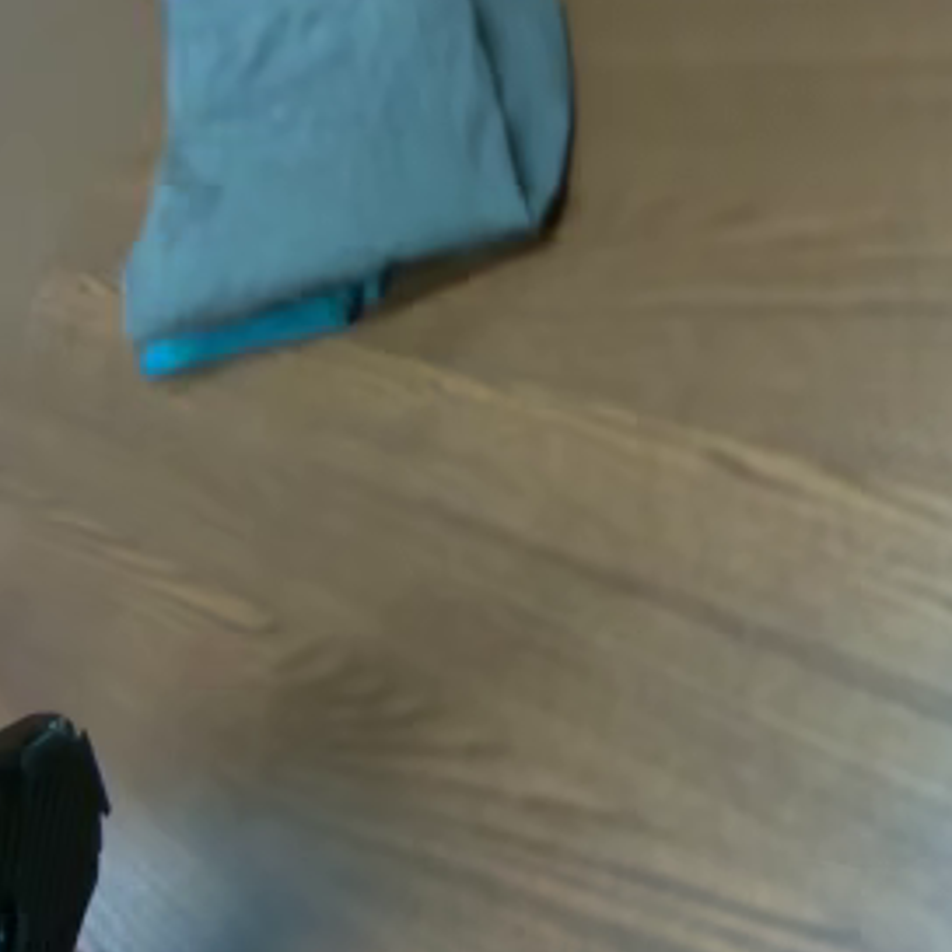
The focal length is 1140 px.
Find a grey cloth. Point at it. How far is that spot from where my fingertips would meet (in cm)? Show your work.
Where the fingertips would meet: pixel (624, 779), depth ≈ 9.5 cm
Grey cloth: pixel (369, 54), depth ≈ 66.1 cm
Ahead = object depth − fingertip depth = 66.1 − 9.5 = 56.6 cm
Right of the fingertips ≈ -15.0 cm
Down from the fingertips ≈ -21.4 cm
Total distance = √(ahead² + right² + down²) = √(56.6² + (-15.0)² + (-21.4)²) = 62.3 cm
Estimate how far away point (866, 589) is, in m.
0.459
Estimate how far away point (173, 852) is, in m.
0.595
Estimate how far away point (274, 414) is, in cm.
70.7
